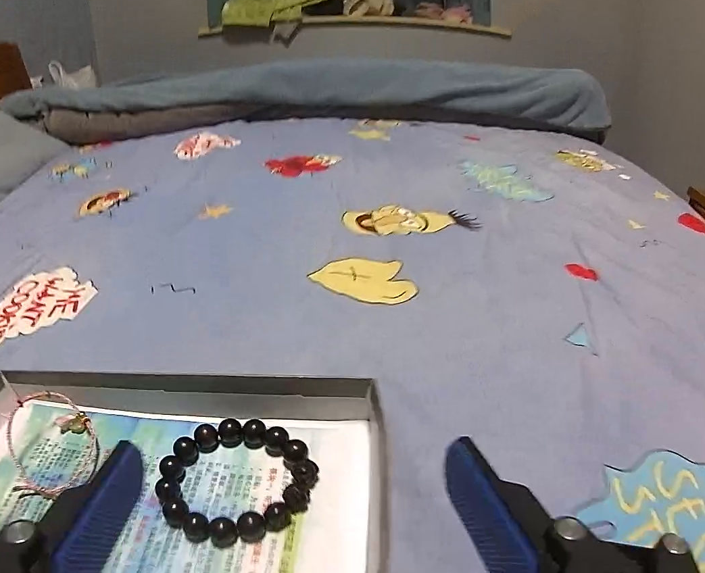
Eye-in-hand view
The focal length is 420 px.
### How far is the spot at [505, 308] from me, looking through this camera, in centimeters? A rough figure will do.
Approximately 34 cm.

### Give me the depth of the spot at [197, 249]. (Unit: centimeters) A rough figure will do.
Approximately 45 cm.

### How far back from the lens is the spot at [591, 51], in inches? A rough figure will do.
Approximately 69 in.

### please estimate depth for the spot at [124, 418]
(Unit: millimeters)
Approximately 239 mm.

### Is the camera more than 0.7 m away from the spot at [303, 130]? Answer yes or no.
Yes.

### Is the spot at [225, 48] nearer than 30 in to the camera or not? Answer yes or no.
No.

